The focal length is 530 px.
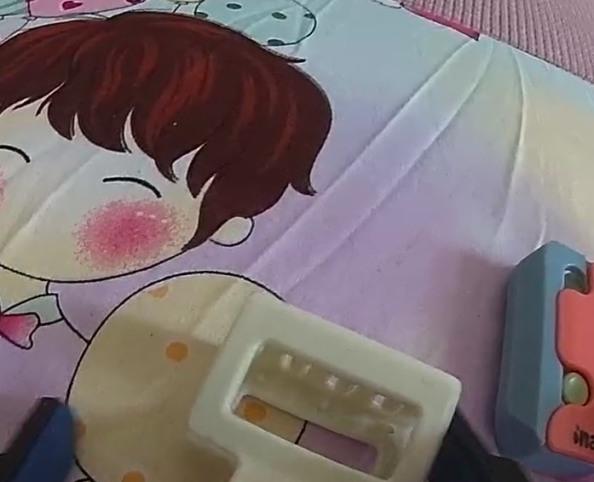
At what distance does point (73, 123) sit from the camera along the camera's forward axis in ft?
0.533

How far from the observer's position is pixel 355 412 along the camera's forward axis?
11.0 centimetres

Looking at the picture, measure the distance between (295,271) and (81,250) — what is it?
60 millimetres

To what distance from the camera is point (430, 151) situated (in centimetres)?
19.2

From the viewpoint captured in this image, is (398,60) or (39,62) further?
(398,60)

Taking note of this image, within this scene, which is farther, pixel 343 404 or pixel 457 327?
pixel 457 327

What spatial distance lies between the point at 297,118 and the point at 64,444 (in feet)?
0.440

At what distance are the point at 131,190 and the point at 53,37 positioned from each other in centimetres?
9.7

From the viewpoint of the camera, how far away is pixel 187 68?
0.193 meters

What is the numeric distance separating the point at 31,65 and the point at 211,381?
0.495ft

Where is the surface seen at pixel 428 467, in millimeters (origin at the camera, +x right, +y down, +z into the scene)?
(27, 45, 97)

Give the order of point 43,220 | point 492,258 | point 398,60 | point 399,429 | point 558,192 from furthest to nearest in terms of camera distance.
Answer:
point 398,60, point 558,192, point 492,258, point 43,220, point 399,429

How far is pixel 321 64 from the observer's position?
21.3cm

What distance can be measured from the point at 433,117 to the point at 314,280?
0.330 feet

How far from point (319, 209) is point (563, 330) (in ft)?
0.270

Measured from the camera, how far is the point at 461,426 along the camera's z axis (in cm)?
9.7

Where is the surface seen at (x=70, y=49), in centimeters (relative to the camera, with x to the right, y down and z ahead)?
(-9.0, -7.9, 18.8)

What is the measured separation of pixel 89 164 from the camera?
15.3 cm

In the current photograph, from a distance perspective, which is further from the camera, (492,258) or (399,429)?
(492,258)

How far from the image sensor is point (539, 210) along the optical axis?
0.186 metres

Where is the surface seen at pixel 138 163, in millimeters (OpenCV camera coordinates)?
(-49, -25, 158)

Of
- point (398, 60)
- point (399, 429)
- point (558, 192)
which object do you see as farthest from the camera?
point (398, 60)

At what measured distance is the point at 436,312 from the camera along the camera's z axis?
14.8 centimetres
